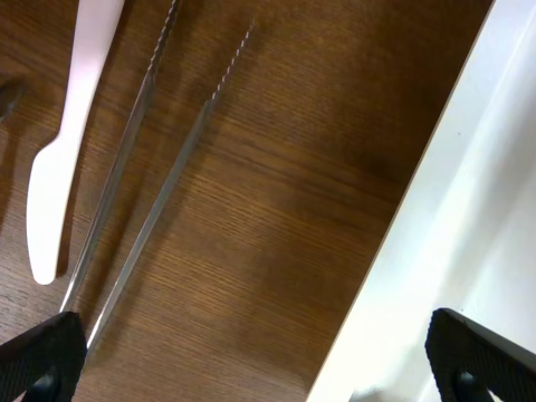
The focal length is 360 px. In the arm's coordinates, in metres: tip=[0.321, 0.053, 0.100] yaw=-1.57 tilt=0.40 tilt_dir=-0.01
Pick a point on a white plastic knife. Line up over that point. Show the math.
White plastic knife: pixel (46, 193)
Going straight down, the gripper lands at: (256, 251)
Offset right in the picture: about -0.114 m
Offset up in the picture: about 0.031 m
Picture right, in the arm's axes = (cos(yaw), sin(yaw)) = (cos(-1.57), sin(-1.57)) = (0.001, -1.000)
Picture up, in the arm's axes = (-sin(yaw), cos(yaw)) = (1.000, 0.001)
Move = offset right * picture right + offset up * picture up = -0.114 * (0.001, -1.000) + 0.031 * (1.000, 0.001) = (0.031, 0.114) m
Target = tip + move = (0.321, 0.053) + (0.031, 0.114) = (0.352, 0.167) m
Distance to move = sqrt(0.031^2 + 0.114^2) = 0.118 m
Lined up before the move (within 0.02 m)? 0.118 >= 0.02, so no
